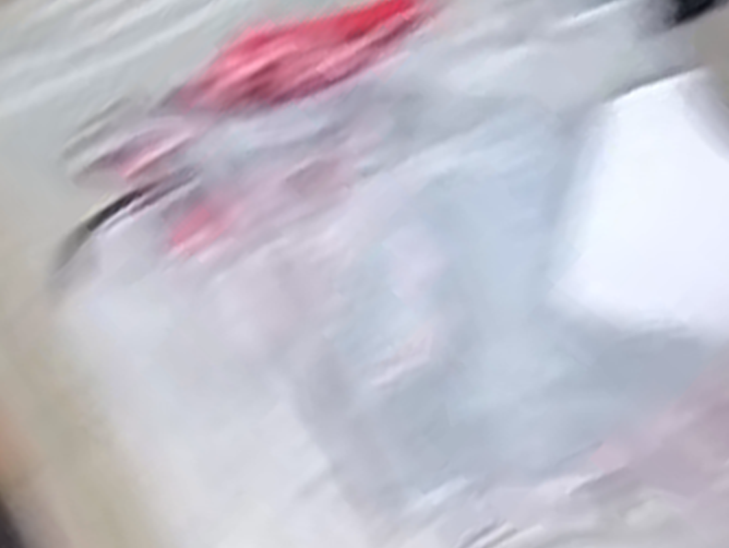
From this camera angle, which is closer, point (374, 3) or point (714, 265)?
point (714, 265)

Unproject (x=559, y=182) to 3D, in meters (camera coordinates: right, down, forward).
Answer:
(0.090, -0.042, 0.708)

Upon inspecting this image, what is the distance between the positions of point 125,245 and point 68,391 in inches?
2.98

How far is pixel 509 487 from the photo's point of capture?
645mm

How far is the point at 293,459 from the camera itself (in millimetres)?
656

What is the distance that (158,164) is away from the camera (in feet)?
2.408

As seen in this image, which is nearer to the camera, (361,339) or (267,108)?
(361,339)

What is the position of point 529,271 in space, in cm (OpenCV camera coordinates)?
(7.4, -0.1, 69.1)

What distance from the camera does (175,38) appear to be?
784 millimetres

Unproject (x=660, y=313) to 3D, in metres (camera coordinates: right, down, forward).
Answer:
(0.129, 0.017, 0.673)

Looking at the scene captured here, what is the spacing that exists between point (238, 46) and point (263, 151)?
6.9cm

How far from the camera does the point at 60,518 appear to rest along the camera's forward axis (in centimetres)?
64.4

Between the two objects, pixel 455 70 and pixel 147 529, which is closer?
pixel 147 529

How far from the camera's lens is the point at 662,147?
70.1 cm

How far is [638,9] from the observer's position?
2.470ft

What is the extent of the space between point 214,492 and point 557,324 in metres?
0.165

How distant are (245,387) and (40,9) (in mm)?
243

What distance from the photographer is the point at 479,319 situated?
0.683 meters

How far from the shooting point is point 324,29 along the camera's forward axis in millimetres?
768

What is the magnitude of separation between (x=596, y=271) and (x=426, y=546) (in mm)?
146

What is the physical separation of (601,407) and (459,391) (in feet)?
0.201
